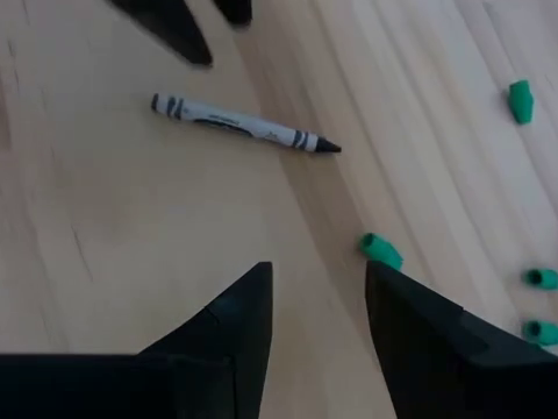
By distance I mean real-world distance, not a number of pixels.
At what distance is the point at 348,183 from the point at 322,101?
45 millimetres

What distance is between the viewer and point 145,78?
0.585 ft

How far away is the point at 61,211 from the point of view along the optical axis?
0.157 metres

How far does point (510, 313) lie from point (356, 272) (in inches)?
3.39

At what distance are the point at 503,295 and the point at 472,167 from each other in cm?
6.9

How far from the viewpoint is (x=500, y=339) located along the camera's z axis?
2.41 inches

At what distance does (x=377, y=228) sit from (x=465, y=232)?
0.164ft

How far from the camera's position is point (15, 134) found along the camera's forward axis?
0.526 ft

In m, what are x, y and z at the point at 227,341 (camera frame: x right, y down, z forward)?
(-0.008, 0.021, 0.061)

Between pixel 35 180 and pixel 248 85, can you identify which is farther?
pixel 248 85

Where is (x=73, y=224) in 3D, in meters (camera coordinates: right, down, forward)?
(-0.085, 0.006, 0.157)

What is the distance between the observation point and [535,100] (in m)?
0.226

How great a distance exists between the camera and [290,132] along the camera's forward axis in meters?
0.182

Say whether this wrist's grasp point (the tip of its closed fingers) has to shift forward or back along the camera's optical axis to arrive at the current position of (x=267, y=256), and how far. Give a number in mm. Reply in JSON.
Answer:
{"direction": "forward", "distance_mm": 61}

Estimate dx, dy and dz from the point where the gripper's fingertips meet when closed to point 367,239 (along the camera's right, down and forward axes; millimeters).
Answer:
(30, -5, 70)

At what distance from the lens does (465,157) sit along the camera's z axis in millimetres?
206

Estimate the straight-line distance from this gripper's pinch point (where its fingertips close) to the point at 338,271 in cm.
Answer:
6.9

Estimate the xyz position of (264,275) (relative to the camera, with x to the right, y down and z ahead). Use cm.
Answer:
(-0.4, 1.6, 9.3)

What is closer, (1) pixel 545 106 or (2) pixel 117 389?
(2) pixel 117 389

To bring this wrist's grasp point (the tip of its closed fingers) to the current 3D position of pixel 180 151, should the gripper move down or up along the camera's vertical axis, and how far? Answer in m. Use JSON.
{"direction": "up", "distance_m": 0.045}

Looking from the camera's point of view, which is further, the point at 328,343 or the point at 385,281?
the point at 328,343

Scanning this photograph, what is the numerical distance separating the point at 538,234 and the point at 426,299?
169 millimetres

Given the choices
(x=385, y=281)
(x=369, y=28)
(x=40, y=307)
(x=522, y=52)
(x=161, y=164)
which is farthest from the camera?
(x=522, y=52)

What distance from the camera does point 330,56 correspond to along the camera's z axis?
202 mm

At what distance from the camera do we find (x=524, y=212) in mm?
206

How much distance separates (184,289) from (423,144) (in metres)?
0.143

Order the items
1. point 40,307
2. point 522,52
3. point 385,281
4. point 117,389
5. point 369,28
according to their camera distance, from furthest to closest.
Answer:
point 522,52, point 369,28, point 40,307, point 385,281, point 117,389
